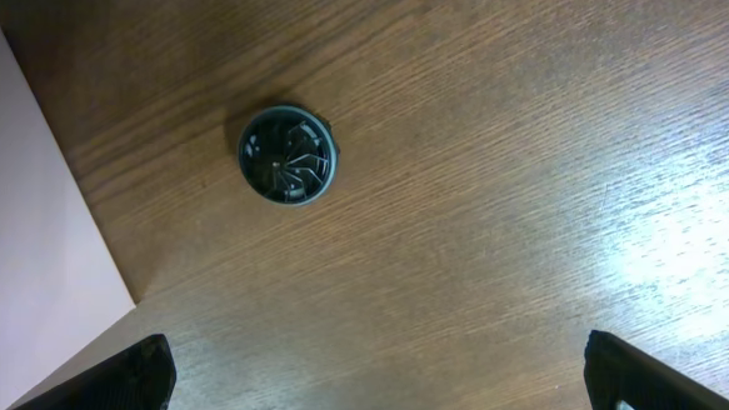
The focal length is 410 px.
Camera distance of the point at x=351, y=240? Answer: 24.7 centimetres.
Is the point at x=623, y=205 less than 10 centimetres from the camera? Answer: No.
Can you tell how far the dark round disc @ x=288, y=154 is from the camera? Answer: 21.0 centimetres.
Depth estimate for the point at x=404, y=231, please. Answer: 24.1 centimetres.
